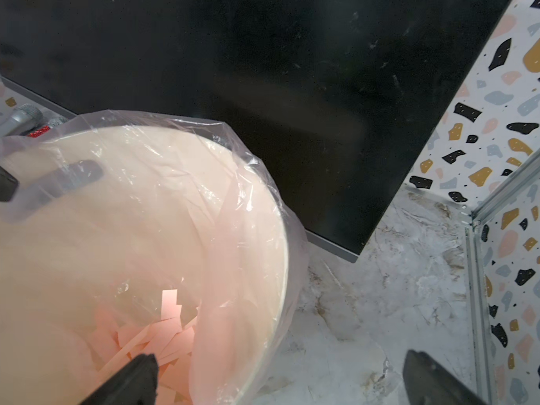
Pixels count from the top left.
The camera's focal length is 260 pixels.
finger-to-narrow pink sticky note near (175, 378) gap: 30 cm
